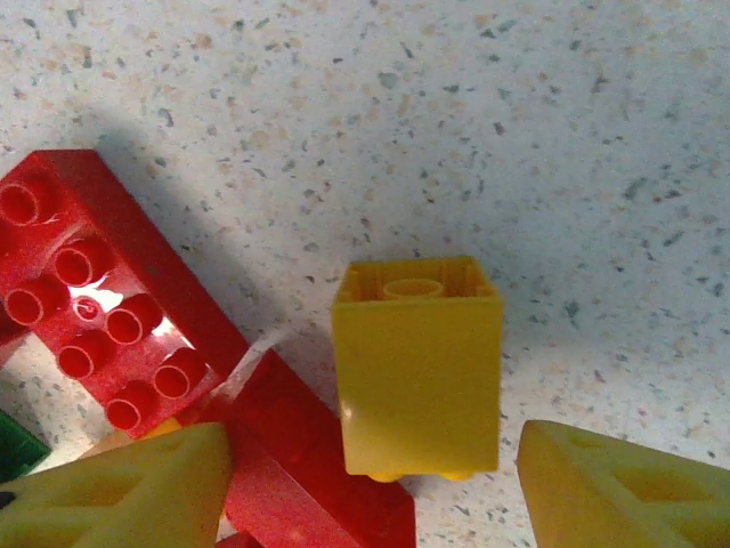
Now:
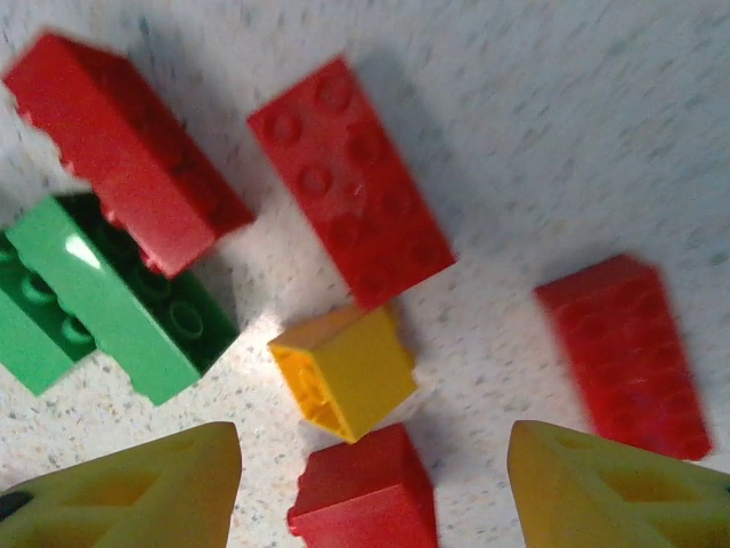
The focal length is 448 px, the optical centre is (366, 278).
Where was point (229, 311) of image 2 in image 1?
[34, 428]
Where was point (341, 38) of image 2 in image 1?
[65, 113]
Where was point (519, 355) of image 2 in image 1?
hidden
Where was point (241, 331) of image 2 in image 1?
[53, 446]
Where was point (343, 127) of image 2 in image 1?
[52, 231]
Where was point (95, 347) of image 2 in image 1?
out of view
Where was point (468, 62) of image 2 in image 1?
[215, 120]
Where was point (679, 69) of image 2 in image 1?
[468, 91]
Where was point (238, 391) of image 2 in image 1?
hidden
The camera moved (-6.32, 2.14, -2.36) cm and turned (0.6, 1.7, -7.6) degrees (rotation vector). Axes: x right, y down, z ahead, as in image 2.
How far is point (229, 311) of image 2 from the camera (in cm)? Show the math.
Match in image 1: (34, 428)
Lens distortion: small
With the camera's turn undone = (34, 428) rotated by (-0.6, -1.7, 7.6) degrees = (-6, 389)
Disparity in x = -6 - 229 = -235 px
Pixels from centre = -6 - 366 = -372 px
Depth = (focal length * move right - pixels from centre * move ahead) / disparity = (448 * (-6.32) - (-372) * (-2.36)) / (-235) = (-2831.36 - 877.92) / (-235) = -3709.28 / (-235) = 15.8 cm
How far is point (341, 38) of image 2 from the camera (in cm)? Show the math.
Match in image 1: (65, 113)
Lens distortion: small
With the camera's turn undone = (65, 113) rotated by (-0.6, -1.7, 7.6) degrees = (71, 75)
Disparity in x = 71 - 341 = -270 px
Pixels from centre = 71 - 366 = -295 px
Depth = (focal length * move right - pixels from centre * move ahead) / disparity = (448 * (-6.32) - (-295) * (-2.36)) / (-270) = (-2831.36 - 696.2) / (-270) = -3527.56 / (-270) = 13.1 cm
